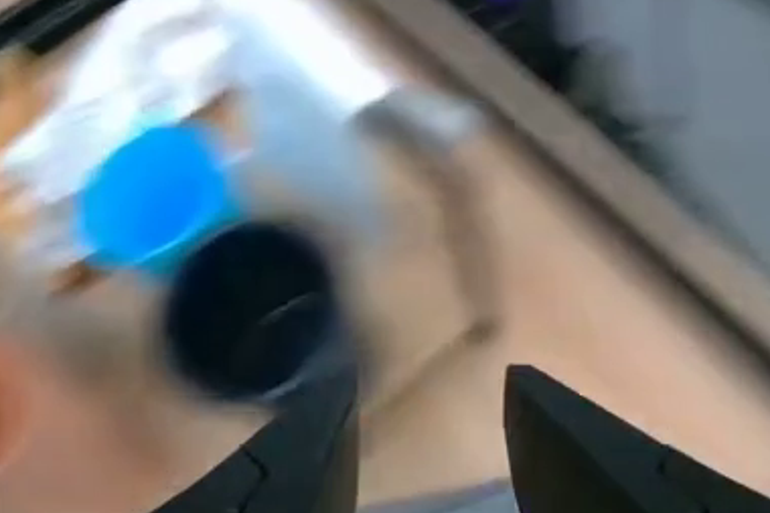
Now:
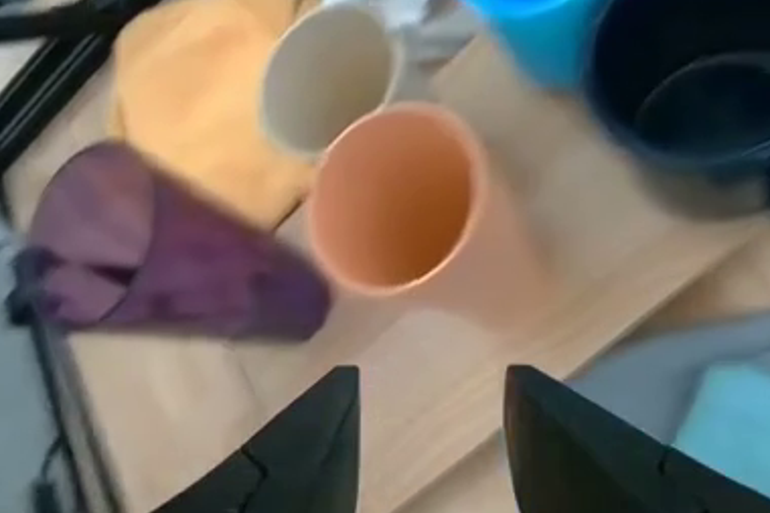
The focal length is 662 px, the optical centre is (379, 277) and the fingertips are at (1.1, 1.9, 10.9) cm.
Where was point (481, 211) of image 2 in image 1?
[26, 441]
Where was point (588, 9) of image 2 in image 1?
[171, 266]
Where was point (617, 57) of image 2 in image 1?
[192, 315]
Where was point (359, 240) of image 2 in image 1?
out of view
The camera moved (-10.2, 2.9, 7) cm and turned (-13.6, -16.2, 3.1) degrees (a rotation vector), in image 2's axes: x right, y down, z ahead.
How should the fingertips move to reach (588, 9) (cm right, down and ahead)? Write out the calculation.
Match in image 1: (171, 266)
Lens distortion: small
Without the rotation = (171, 266) rotated by (13.6, 16.2, -3.1) degrees = (358, 115)
Shift in x = 358 - 588 = -230 px
Pixels from centre = 358 - 379 = -21 px
Depth = (focal length * move right - pixels from centre * move ahead) / shift = (662 * (-10.2) - (-21) * 7) / (-230) = (-6752.4 - (-147)) / (-230) = -6605.4 / (-230) = 28.7 cm
Right of the camera ~ 9.2 cm
Down from the camera ~ -11.7 cm
Offset = (right, down, depth) - fingertips = (9.2, -11.7, 28.7) - (1.1, 1.9, 10.9) = (8.1, -13.6, 17.8) cm
Would closing now pinch that exact spot? no
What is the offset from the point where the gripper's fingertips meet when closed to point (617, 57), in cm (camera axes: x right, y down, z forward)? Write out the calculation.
Match in image 1: (192, 315)
Lens distortion: small
Without the rotation = (192, 315) rotated by (13.6, 16.2, -3.1) degrees = (382, 162)
Shift in x = 382 - 617 = -235 px
Pixels from centre = 382 - 379 = 3 px
Depth = (focal length * move right - pixels from centre * move ahead) / shift = (662 * (-10.2) - 3 * 7) / (-235) = (-6752.4 - 21) / (-235) = -6773.4 / (-235) = 28.8 cm
Right of the camera = (x - centre x) * depth / focal length = (617 - 379) * 28.8 / 662 = 10.4 cm
Down from the camera = (y - centre y) * depth / focal length = (57 - 277) * 28.8 / 662 = -9.6 cm
Offset = (right, down, depth) - fingertips = (10.4, -9.6, 28.8) - (1.1, 1.9, 10.9) = (9.3, -11.5, 17.9) cm
Would closing now pinch that exact spot? no
